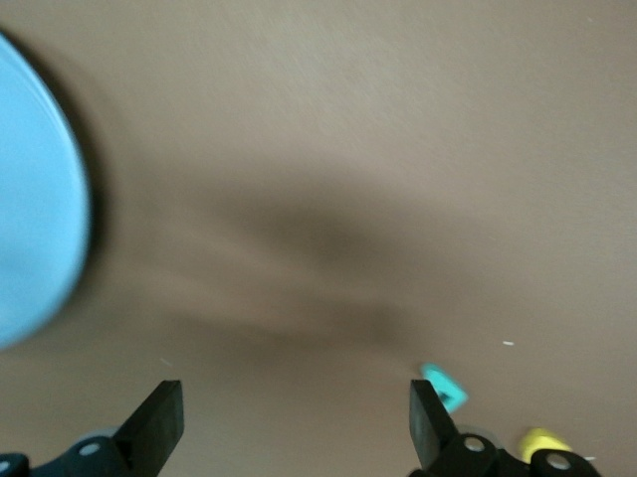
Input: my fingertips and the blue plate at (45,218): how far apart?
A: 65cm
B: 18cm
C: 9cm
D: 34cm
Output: B
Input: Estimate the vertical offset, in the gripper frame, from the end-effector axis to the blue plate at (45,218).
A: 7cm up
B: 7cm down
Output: A
